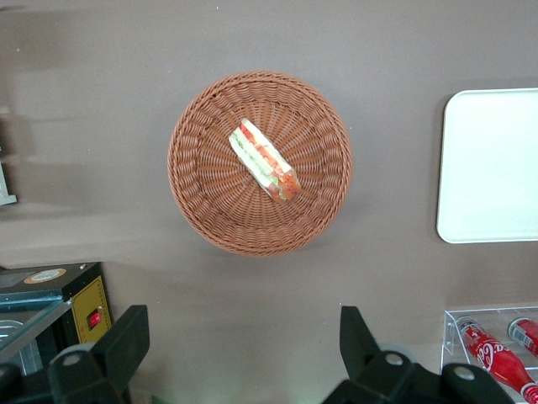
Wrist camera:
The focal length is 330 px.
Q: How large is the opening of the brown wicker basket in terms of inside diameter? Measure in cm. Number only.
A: 27.8
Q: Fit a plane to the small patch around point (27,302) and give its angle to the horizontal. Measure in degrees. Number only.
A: 16
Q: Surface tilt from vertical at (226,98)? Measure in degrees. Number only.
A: 34
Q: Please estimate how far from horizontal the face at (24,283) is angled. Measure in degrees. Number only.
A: 90
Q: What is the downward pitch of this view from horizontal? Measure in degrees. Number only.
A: 80
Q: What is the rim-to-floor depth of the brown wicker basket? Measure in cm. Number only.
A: 4.4
